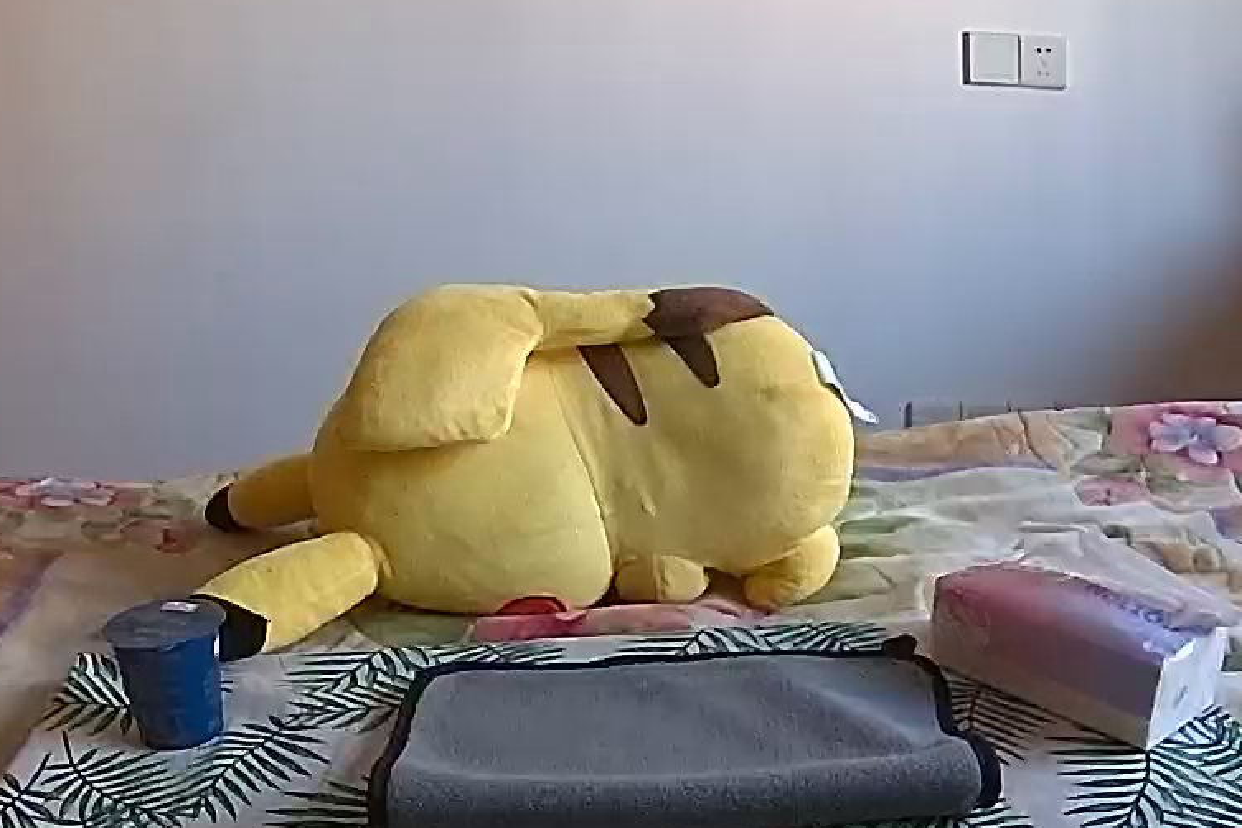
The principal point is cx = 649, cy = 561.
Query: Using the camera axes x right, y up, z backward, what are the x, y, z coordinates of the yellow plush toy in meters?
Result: [-0.093, 0.100, -0.820]
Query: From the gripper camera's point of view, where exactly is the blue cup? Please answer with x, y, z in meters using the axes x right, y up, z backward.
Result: [-0.257, -0.028, -0.614]
